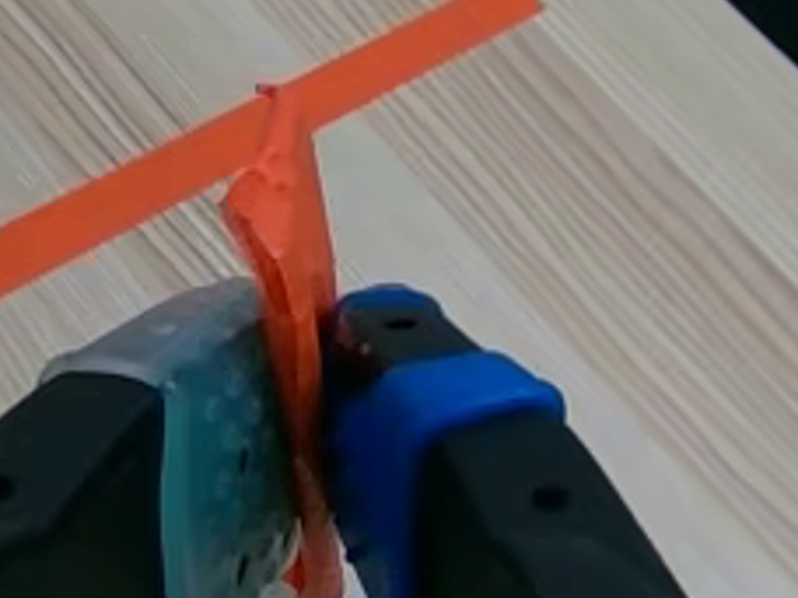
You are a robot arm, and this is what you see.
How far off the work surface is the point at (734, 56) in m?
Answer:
0.000 metres
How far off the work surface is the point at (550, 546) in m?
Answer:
0.264 metres
